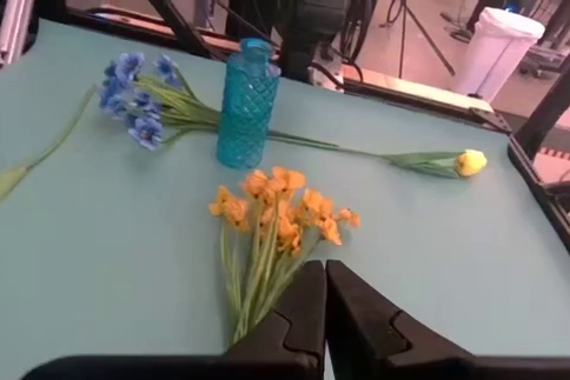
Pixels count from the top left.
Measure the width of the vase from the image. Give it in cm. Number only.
5.1
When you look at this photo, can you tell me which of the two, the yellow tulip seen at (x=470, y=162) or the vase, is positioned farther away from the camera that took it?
yellow tulip
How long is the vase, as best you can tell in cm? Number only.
13.7
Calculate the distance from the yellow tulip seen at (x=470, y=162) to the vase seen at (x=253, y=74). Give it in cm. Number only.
33.0
